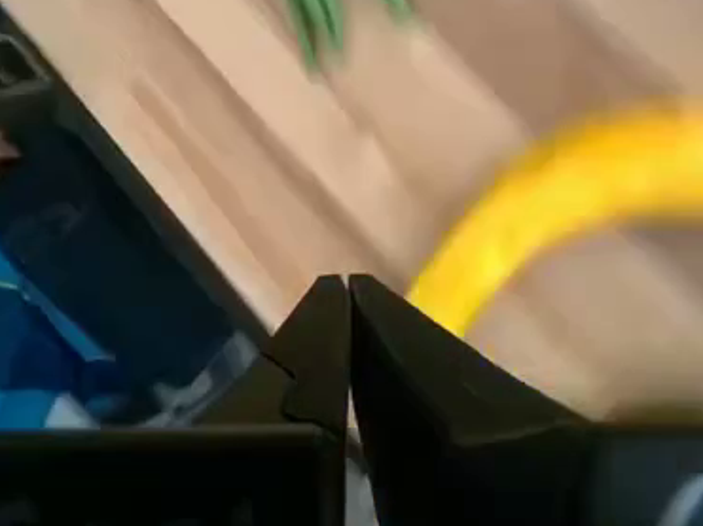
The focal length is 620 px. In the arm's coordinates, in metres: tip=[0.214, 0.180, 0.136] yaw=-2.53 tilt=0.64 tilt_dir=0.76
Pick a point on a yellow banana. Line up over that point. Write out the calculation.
Yellow banana: at (688, 163)
Going straight down, the gripper lands at: (570, 101)
Error right in the image: about 0.041 m
Error up in the image: about -0.012 m
Image right, in the arm's axes = (cos(yaw), sin(yaw)) = (cos(-2.53), sin(-2.53)) = (-0.819, -0.574)
Image up, in the arm's axes = (-sin(yaw), cos(yaw)) = (0.574, -0.819)
Move = error right * image right + error up * image up = 0.041 * (-0.819, -0.574) + (-0.012) * (0.574, -0.819) = (-0.040, -0.014) m
Target = tip + move = (0.214, 0.180) + (-0.040, -0.014) = (0.174, 0.166) m
Distance to move = sqrt((-0.040)^2 + (-0.014)^2) = 0.042 m
Lined up to begin with (within 0.02 m)? 0.042 >= 0.02, so no
